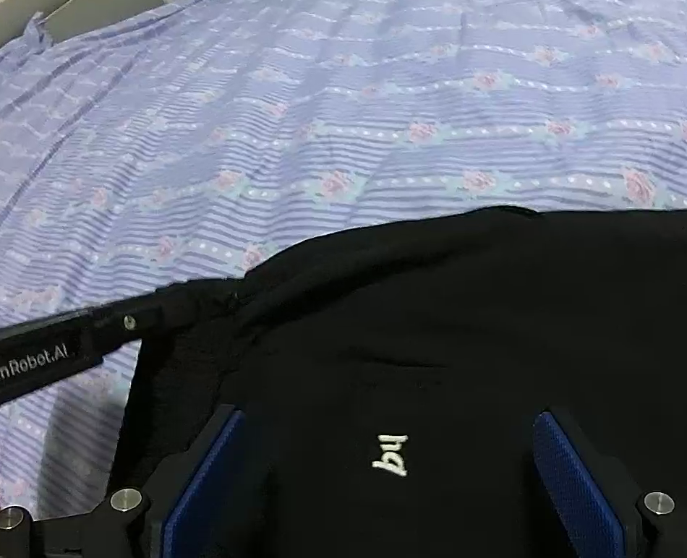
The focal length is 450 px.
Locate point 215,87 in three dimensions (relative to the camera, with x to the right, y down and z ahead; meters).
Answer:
(-0.145, -0.210, 0.447)

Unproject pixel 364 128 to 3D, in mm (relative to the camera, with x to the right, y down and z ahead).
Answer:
(13, -102, 291)

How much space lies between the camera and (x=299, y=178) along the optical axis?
28.2cm

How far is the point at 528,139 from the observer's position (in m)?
0.23

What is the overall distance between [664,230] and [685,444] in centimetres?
9.1

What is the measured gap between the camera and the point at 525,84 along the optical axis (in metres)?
0.27

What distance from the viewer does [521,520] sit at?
0.11 m

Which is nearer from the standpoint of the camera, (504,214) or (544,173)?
(504,214)

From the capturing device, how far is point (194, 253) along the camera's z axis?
10.99 inches

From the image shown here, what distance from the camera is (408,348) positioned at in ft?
0.52

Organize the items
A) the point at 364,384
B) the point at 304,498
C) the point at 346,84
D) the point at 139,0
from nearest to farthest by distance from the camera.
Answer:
1. the point at 304,498
2. the point at 364,384
3. the point at 346,84
4. the point at 139,0

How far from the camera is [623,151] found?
8.04 inches

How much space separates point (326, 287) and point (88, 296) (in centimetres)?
23.5

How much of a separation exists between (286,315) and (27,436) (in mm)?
247

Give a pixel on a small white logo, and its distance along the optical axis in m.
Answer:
(390, 453), 0.137 m

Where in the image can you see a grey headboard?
(42, 0)

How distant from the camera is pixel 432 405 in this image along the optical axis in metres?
0.14

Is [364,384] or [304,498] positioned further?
[364,384]

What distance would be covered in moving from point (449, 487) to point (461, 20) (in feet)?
1.30
